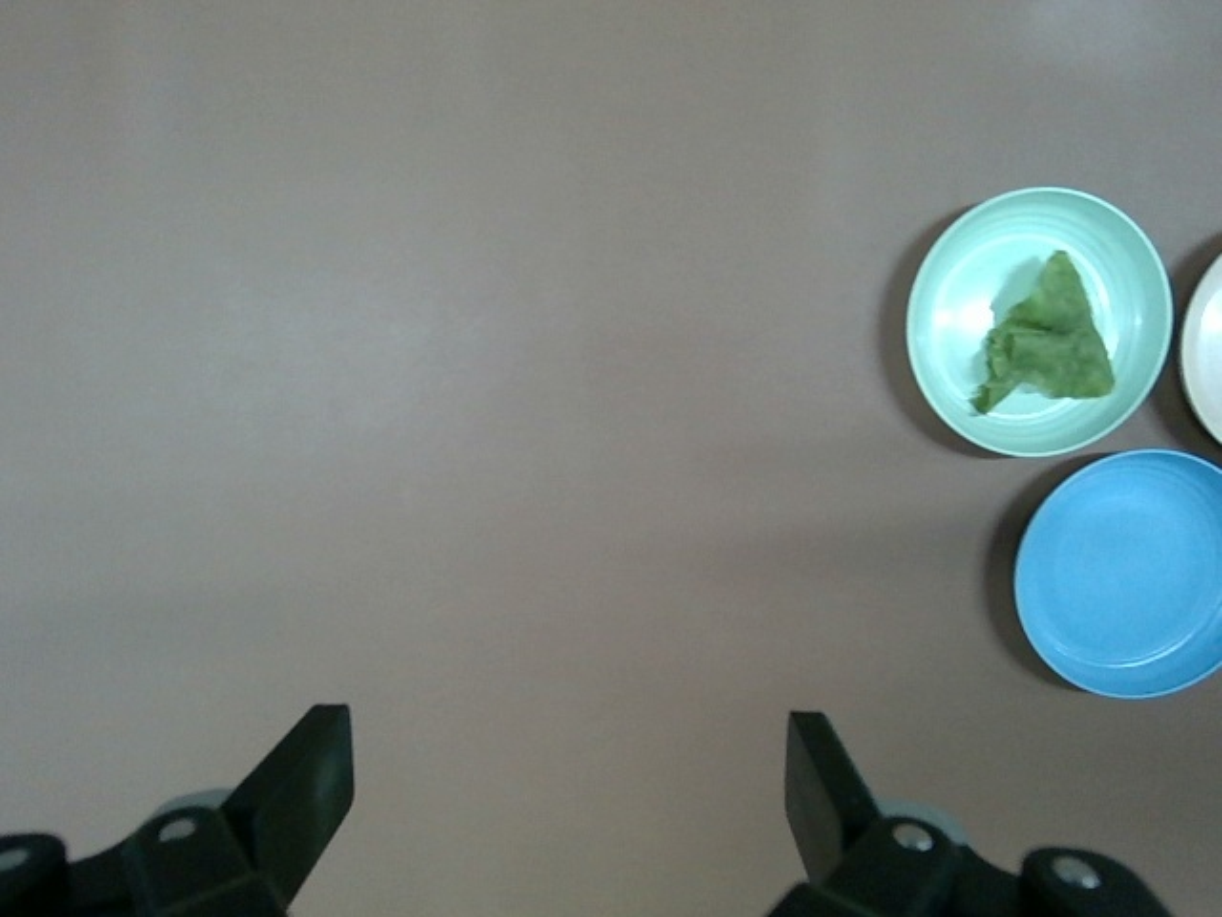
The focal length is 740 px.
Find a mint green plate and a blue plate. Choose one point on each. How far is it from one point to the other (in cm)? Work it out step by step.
Mint green plate: at (982, 268), depth ≈ 56.1 cm
Blue plate: at (1117, 572), depth ≈ 58.8 cm
Offset across the image ≈ 26.6 cm
Depth offset = 58.8 - 56.1 = 2.7 cm
Straight-line distance = √(offset across the image² + depth offset²) = √(26.6² + 2.7²) = 26.7 cm
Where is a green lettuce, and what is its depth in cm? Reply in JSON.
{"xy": [1045, 344], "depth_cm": 55.2}
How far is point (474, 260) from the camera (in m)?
0.56
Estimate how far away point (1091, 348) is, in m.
0.56
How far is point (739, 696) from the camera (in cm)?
60.2
